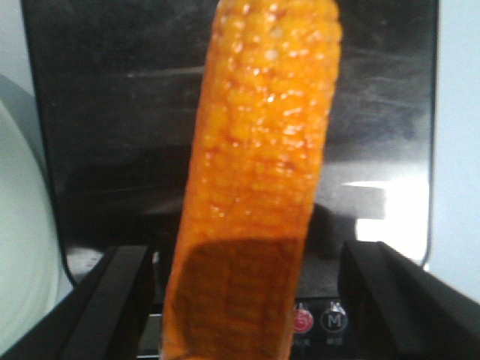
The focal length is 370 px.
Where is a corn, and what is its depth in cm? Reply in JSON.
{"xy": [274, 54], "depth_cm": 9.0}
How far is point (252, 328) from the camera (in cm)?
10.2
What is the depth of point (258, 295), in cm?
10.0
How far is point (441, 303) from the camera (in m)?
0.084
